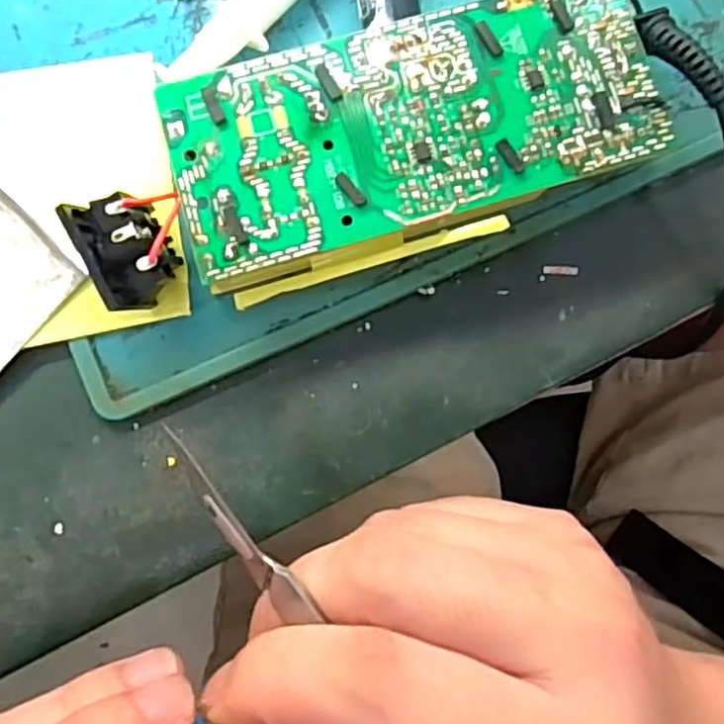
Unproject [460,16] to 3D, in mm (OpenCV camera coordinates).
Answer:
(27, -96, 179)

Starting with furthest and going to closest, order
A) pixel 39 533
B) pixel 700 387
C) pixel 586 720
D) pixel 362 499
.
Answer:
pixel 700 387 → pixel 362 499 → pixel 39 533 → pixel 586 720

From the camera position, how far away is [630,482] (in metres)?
0.49

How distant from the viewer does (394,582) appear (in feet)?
0.50

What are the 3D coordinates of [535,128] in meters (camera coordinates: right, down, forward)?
(0.047, -0.064, 0.180)

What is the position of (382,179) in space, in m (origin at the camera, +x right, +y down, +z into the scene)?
(0.005, -0.049, 0.181)

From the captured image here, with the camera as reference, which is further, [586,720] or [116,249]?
[116,249]

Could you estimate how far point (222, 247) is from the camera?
0.18 m

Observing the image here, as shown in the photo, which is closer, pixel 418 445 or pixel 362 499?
pixel 418 445

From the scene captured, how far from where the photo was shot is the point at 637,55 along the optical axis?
18.0cm

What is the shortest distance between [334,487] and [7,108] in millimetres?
147

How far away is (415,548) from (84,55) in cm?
16.9

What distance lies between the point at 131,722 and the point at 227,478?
0.07 meters

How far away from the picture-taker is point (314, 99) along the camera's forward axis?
7.09 inches

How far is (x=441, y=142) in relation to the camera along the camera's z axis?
0.18m

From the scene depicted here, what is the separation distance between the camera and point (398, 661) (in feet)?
0.47

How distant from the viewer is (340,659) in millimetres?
146

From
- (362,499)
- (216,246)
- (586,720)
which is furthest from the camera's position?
(362,499)

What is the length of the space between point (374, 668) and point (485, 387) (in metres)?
0.09

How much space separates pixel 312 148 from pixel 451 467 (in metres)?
0.29

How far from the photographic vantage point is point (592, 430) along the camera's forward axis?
1.831 ft

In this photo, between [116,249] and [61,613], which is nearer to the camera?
[116,249]

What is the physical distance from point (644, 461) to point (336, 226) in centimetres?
38.3
